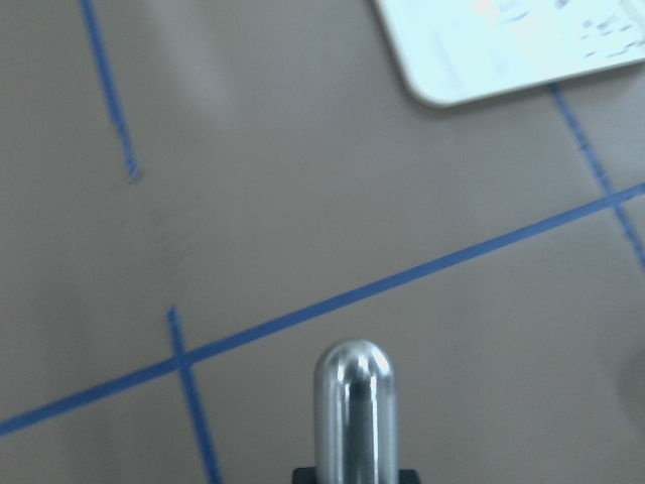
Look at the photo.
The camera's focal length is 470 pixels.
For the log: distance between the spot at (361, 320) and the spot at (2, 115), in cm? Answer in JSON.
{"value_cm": 37.0}
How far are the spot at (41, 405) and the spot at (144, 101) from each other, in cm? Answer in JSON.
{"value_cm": 27.5}
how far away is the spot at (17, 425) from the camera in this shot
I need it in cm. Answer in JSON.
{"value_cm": 33.8}
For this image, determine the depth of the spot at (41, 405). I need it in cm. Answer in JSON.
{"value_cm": 34.5}
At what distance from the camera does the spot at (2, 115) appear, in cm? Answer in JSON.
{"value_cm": 42.1}
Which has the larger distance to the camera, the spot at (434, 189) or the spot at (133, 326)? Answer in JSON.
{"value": "spot at (434, 189)"}
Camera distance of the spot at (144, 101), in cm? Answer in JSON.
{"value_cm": 44.2}
